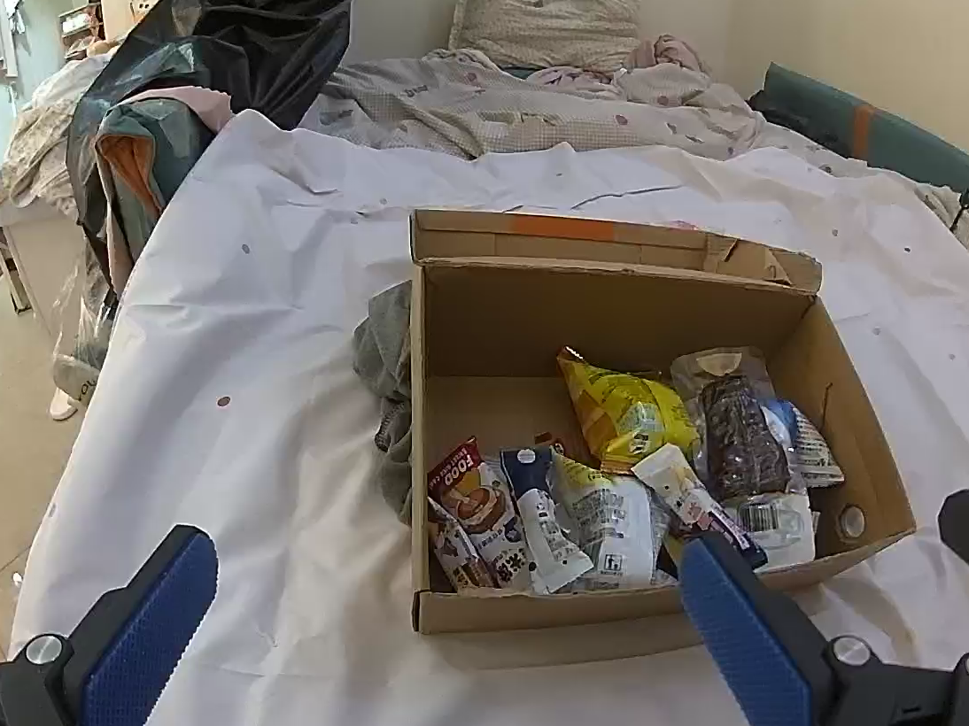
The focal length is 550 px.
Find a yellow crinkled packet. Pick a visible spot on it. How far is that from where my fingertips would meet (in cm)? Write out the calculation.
Where the fingertips would meet: pixel (444, 519), depth ~ 13.1 cm
Yellow crinkled packet: pixel (625, 412), depth ~ 30.8 cm
Ahead = object depth - fingertip depth = 30.8 - 13.1 = 17.7 cm
Right of the fingertips ~ 10.6 cm
Down from the fingertips ~ -1.4 cm
Straight-line distance = sqrt(ahead**2 + right**2 + down**2) = sqrt(17.7**2 + 10.6**2 + (-1.4)**2) = 20.7 cm
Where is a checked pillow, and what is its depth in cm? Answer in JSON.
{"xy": [546, 18], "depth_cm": 129.8}
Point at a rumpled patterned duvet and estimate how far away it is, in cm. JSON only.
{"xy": [532, 106], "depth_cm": 94.0}
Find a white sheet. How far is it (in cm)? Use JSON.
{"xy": [284, 429], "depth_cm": 37.6}
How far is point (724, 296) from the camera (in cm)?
32.2
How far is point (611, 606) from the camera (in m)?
0.228
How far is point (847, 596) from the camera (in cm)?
27.0
